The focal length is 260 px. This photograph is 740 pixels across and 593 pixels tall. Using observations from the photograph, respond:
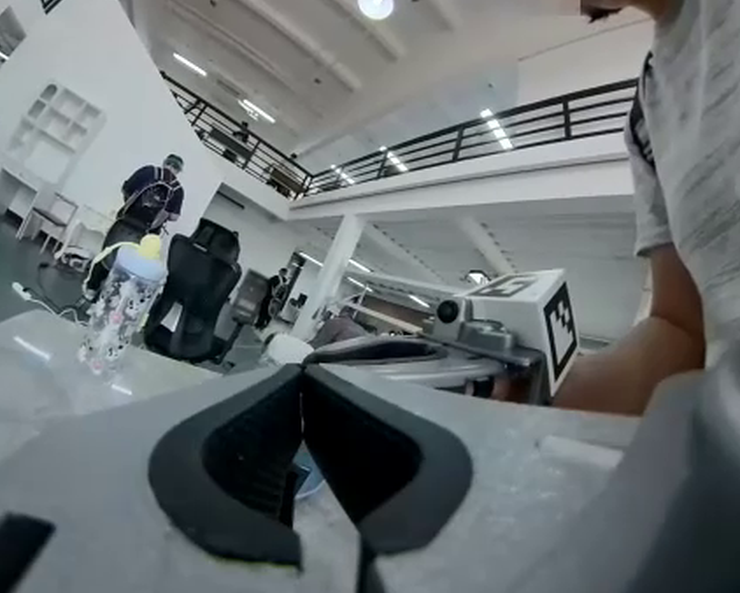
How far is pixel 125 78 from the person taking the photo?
5.632 feet

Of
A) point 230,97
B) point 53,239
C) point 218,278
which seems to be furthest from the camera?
point 230,97

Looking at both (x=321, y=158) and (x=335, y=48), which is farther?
(x=321, y=158)

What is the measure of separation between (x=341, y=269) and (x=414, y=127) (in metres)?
3.182

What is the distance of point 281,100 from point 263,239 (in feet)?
12.160

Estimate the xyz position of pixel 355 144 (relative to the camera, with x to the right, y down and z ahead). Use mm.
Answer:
(-211, -3374, 5332)

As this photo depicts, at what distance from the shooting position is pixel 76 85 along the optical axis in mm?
1262

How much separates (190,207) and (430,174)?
10.642 feet

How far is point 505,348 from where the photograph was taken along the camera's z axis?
17.1 centimetres

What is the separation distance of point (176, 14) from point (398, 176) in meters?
6.487

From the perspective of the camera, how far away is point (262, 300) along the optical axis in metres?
6.220

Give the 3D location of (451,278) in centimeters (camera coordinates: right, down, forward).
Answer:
(154.9, -31.8, 513.6)

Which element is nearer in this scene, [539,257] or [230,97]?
[539,257]

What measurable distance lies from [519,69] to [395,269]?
3974 millimetres

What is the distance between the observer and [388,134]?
15.909ft

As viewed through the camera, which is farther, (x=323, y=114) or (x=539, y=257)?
(x=323, y=114)

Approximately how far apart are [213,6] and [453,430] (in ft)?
23.524

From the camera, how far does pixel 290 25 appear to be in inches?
129.57

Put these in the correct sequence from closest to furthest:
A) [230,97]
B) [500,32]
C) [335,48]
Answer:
1. [500,32]
2. [335,48]
3. [230,97]

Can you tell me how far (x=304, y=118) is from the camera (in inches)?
226.81

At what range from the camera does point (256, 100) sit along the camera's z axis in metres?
5.057

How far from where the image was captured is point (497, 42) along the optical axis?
8.986 feet

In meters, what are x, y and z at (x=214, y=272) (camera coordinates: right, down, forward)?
(-0.828, -0.102, 1.263)
